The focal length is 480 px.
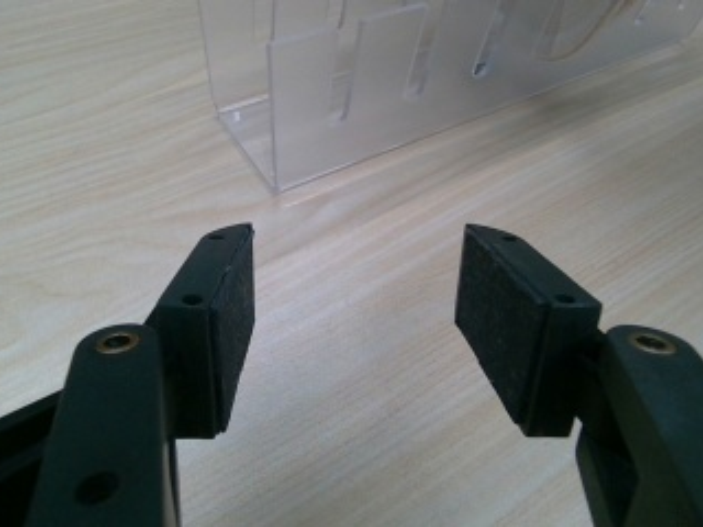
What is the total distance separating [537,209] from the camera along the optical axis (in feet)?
0.695

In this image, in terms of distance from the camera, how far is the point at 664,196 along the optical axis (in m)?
0.224

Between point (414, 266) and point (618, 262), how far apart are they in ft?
0.277

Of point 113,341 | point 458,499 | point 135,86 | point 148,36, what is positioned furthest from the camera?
point 148,36

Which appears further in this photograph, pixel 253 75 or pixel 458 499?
pixel 253 75

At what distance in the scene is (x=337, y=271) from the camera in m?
0.182

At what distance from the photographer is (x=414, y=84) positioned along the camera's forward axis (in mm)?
199

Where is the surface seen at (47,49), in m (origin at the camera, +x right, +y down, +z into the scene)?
(-0.168, -0.118, 0.253)

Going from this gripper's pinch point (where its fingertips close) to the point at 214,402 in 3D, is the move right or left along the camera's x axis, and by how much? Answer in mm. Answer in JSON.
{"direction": "left", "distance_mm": 28}

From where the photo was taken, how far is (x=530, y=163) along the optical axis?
0.230m

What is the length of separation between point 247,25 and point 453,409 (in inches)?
7.02

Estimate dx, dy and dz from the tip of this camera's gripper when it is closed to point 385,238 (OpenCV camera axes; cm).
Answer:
(0.9, -1.2, 8.2)

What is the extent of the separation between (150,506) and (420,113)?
0.199m

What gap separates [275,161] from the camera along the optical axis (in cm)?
18.9

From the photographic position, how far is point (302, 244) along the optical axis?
0.617ft

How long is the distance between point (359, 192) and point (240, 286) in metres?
0.119

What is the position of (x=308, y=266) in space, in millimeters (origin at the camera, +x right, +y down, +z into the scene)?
(-17, 1, 182)

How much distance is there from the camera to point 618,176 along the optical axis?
23.0 centimetres

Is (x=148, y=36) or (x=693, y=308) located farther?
(x=148, y=36)

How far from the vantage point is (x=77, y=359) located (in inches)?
2.62

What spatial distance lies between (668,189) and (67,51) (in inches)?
12.44

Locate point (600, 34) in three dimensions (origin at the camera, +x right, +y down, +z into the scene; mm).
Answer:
(129, -119, 252)

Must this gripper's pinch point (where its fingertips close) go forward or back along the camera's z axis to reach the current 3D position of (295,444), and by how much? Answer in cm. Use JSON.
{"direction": "forward", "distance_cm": 3.0}

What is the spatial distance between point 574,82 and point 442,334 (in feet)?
0.626

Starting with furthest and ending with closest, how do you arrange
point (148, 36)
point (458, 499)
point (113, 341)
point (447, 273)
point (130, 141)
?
point (148, 36), point (130, 141), point (447, 273), point (458, 499), point (113, 341)

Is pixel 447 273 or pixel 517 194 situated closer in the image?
pixel 447 273

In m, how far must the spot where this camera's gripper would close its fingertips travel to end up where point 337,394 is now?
0.058
